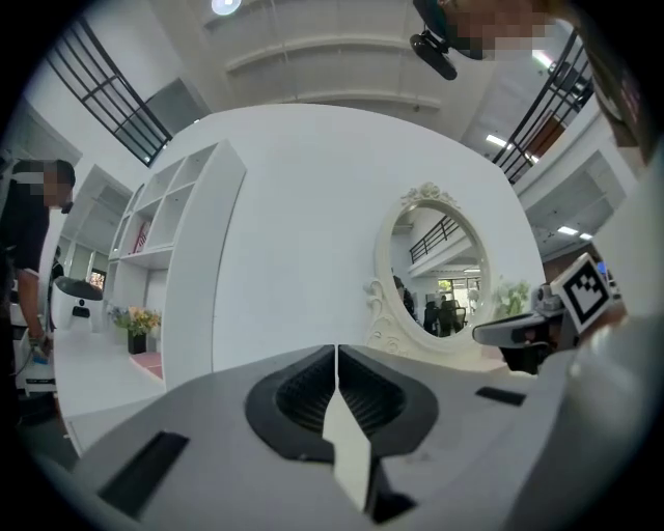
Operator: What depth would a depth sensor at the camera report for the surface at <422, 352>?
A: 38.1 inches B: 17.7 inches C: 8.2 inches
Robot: B
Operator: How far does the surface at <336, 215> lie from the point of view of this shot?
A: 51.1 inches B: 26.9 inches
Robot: B
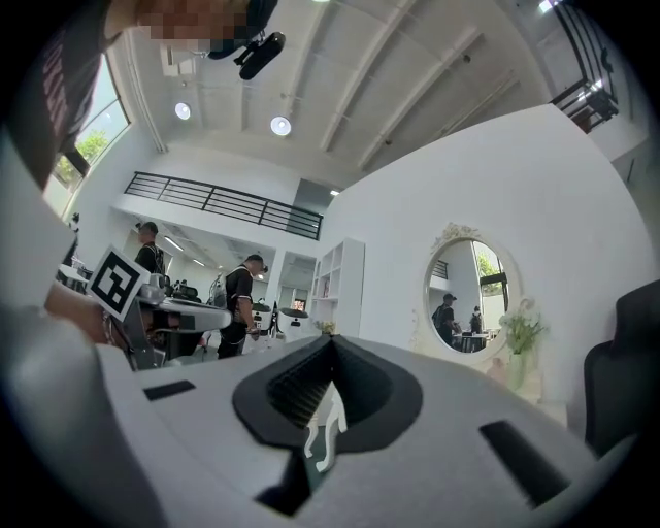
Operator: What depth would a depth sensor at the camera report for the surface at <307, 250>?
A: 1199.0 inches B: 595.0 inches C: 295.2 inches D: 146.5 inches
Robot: D
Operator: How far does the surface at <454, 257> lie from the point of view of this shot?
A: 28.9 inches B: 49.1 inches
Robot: A
